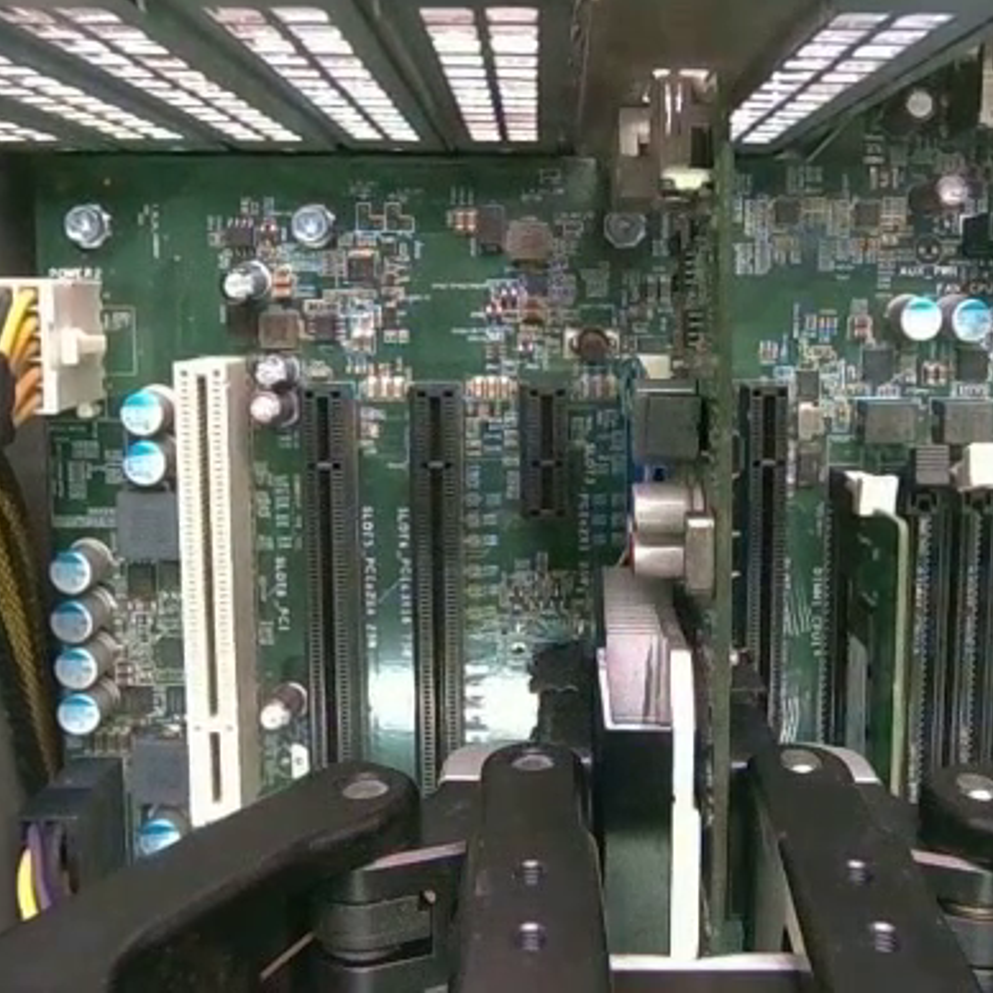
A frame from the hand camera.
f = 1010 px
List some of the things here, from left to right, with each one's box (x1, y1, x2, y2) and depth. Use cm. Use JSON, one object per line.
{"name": "silver cylindrical capacitor", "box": [49, 537, 115, 596], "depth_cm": 18.5}
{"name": "silver cylindrical capacitor", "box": [49, 589, 115, 645], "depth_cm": 18.6}
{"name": "silver cylindrical capacitor", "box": [54, 635, 118, 691], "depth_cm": 18.6}
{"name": "silver cylindrical capacitor", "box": [56, 678, 120, 737], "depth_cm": 18.7}
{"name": "silver cylindrical capacitor", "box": [118, 384, 174, 438], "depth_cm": 18.2}
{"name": "white expansion slot", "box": [174, 358, 261, 827], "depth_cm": 17.8}
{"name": "black expansion slot", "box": [299, 384, 366, 768], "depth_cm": 18.7}
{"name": "black expansion slot", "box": [409, 384, 466, 791], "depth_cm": 18.7}
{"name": "black expansion slot", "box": [517, 381, 571, 517], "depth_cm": 18.5}
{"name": "black expansion slot", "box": [735, 384, 788, 732], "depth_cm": 19.1}
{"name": "silver cylindrical capacitor", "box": [886, 294, 942, 343], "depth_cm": 18.7}

